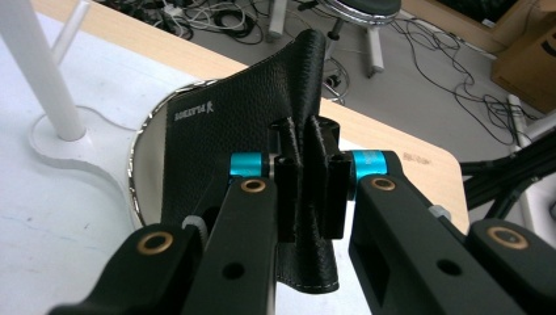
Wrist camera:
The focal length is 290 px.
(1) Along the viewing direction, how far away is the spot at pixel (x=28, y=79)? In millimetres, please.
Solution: It's about 183 mm away.
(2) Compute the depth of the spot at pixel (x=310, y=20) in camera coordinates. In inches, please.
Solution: 66.4 in.
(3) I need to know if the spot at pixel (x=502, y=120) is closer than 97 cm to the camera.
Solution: nope
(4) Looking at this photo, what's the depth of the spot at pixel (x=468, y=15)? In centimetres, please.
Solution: The depth is 217.5 cm.
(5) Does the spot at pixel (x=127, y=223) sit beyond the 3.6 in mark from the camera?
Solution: yep
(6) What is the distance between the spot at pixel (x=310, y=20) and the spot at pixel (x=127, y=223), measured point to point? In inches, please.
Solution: roughly 68.1 in
